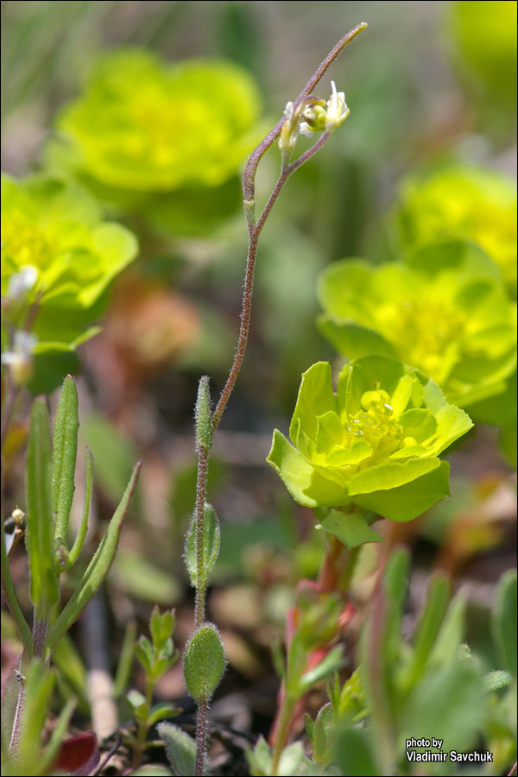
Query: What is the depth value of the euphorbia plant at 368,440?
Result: ~20.0 centimeters
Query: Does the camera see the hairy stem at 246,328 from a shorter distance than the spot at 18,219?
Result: yes
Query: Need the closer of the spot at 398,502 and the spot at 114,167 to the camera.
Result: the spot at 398,502
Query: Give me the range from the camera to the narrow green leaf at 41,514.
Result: ~17.9 centimeters
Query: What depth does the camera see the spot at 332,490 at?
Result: ~19.8 centimeters
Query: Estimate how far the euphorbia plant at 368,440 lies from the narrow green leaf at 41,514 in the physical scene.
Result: ~5.2 centimeters
